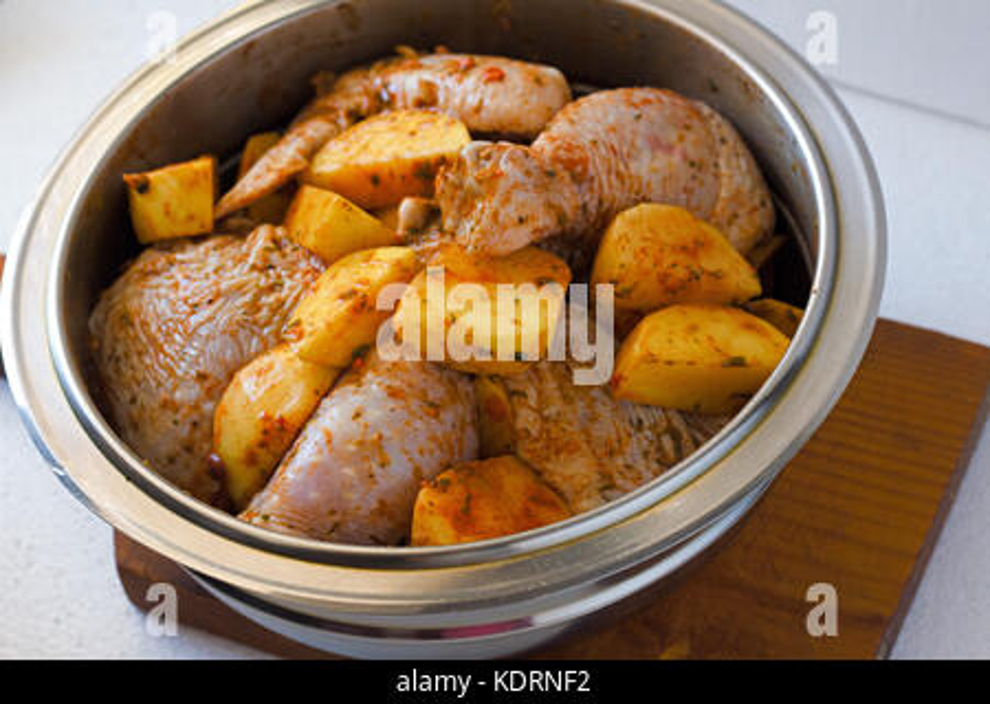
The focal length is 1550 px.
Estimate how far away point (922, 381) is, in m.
0.536
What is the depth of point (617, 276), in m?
0.456
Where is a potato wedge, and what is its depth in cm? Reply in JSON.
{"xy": [698, 359], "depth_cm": 43.7}
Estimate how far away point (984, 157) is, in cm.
66.9
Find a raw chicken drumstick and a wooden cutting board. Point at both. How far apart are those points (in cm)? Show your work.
Raw chicken drumstick: at (410, 89), depth ≈ 50.9 cm
Wooden cutting board: at (784, 540), depth ≈ 50.0 cm
Gap in the image plane ≈ 19.0 cm
Depth gap = 50.9 − 50.0 = 0.9 cm
Total distance = √(gap in the image plane² + depth gap²) = √(19.0² + 0.9²) = 19.0 cm
